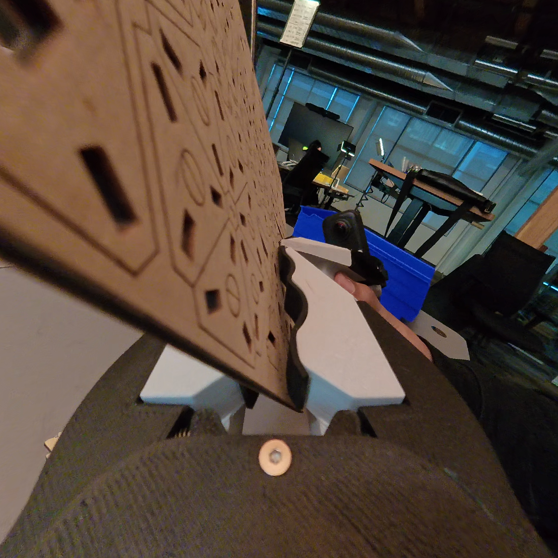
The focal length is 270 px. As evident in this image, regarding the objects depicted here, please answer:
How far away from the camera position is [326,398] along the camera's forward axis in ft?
0.226

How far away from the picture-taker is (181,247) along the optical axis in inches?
1.64

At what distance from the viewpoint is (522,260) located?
208.1cm

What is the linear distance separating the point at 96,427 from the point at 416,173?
1.794 metres

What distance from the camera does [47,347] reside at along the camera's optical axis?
19.3 cm

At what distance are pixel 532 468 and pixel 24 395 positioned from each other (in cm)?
40.8

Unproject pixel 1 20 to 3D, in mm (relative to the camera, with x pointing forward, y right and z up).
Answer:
(24, -25, 23)

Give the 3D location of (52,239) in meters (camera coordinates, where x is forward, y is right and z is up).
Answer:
(0.026, -0.021, 0.004)

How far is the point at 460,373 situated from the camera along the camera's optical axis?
30.6 cm

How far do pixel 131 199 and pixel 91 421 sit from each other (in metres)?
0.054

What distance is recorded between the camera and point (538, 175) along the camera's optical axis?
456.7cm

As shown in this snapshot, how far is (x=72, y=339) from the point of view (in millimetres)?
206

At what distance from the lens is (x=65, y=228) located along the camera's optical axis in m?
0.027

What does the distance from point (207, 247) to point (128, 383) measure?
0.043 meters

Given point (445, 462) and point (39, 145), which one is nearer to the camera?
point (39, 145)

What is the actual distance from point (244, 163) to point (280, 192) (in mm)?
107

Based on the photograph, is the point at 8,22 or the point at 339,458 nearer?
the point at 8,22

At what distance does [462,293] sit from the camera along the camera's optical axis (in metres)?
2.111

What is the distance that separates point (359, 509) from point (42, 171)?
0.204 ft

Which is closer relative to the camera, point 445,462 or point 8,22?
point 8,22

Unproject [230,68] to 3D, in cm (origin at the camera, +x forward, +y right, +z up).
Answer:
(9.4, -1.7, 7.5)
